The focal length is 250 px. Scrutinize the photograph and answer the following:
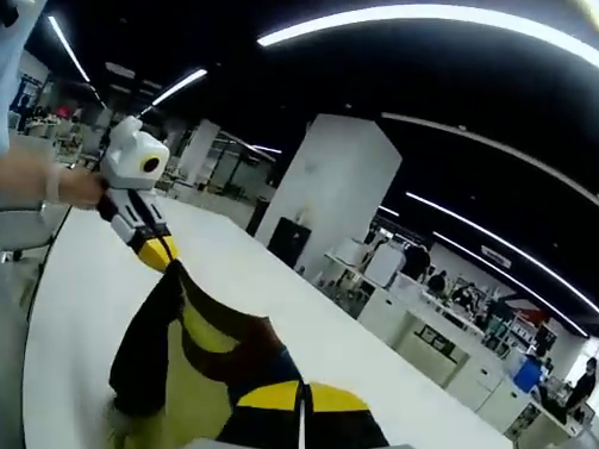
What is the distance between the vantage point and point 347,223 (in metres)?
3.143

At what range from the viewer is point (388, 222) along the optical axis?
6005 mm

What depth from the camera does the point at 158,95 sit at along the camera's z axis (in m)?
4.729

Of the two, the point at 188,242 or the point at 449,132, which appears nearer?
the point at 188,242

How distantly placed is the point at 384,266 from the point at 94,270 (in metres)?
2.358

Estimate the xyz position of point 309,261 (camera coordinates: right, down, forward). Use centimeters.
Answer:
(11.2, 42.9, 289.6)

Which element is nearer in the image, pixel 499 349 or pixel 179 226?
pixel 179 226

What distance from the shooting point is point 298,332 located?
28.35 inches

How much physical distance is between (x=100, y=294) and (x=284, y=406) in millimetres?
548

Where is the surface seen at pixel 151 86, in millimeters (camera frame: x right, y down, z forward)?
(-3504, -3545, 4695)

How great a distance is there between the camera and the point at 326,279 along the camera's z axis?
293.4 cm

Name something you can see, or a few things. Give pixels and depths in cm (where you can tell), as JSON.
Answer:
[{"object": "white table", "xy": [250, 299], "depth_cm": 78.8}, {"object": "garment", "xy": [173, 370]}]

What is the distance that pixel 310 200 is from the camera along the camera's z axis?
299.6 cm

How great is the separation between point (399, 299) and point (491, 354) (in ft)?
5.136

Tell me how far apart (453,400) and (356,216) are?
2.691 meters

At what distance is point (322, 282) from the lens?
114.30 inches

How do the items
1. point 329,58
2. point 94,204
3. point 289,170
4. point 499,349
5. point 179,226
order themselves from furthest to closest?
point 499,349
point 289,170
point 329,58
point 179,226
point 94,204

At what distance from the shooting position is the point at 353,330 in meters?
0.956
